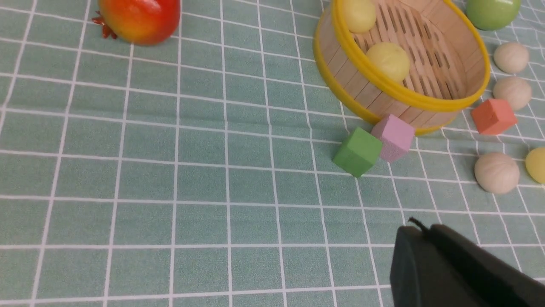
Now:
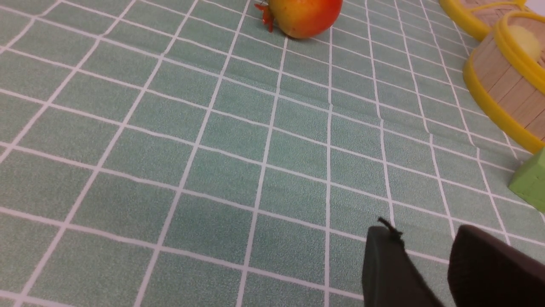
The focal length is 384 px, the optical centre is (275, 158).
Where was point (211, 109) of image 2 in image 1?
[61, 154]
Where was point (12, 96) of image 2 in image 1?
out of view
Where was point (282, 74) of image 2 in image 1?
[130, 91]
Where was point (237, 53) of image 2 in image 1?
[81, 78]
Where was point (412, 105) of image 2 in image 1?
[258, 94]
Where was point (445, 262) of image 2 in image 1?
[268, 245]
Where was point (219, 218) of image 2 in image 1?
[79, 264]
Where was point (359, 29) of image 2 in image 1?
[211, 6]
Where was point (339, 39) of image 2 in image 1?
[190, 27]
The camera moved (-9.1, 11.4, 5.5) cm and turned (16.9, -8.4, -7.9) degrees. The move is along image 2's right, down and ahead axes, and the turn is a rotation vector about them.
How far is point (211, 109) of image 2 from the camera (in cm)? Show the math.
In image 1: (61, 154)
Lens distortion: small
Without the rotation = (61, 154) rotated by (-16.9, 8.4, 7.9) degrees = (120, 241)
Shift in y = 241 - 109 = 132 px
Pixels from centre = 241 - 158 = 83 px
Depth = (focal length × move down - pixels from centre × move ahead) / shift = (384 × 11.4 - 83 × 5.5) / 132 = (4377.6 - 456.5) / 132 = 3921.1 / 132 = 29.7 cm
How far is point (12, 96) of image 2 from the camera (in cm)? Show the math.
In image 1: out of view, so can't triangulate
Depth ≈ 24.4 cm
